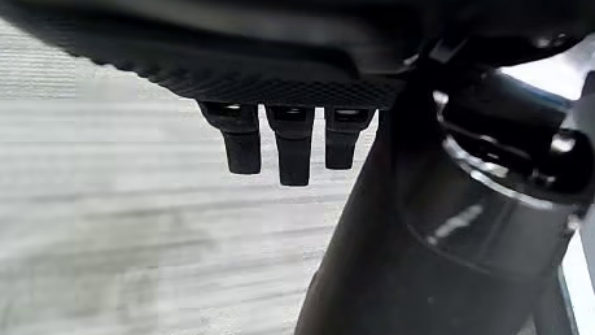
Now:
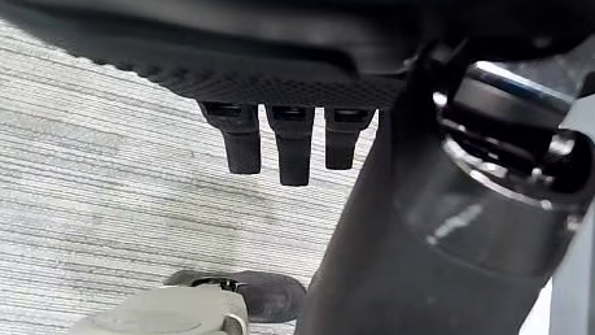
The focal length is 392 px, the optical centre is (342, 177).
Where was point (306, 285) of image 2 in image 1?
hidden
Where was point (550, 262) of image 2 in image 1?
on the gripper
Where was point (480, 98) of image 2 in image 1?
moved
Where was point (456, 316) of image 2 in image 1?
on the gripper
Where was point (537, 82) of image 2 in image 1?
moved
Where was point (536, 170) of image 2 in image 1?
on the gripper
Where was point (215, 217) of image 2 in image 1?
[293, 282]
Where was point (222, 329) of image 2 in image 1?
out of view
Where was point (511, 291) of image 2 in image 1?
on the gripper
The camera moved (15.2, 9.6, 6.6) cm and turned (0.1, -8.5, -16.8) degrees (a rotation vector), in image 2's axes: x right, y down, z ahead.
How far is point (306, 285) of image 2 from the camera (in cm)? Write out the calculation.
Match in image 1: hidden, so can't triangulate
Depth by eye ≈ 59.4 cm
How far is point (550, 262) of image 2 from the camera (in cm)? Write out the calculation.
Match in image 1: it moves with the camera, so can't triangulate
Depth by eye ≈ 6.3 cm
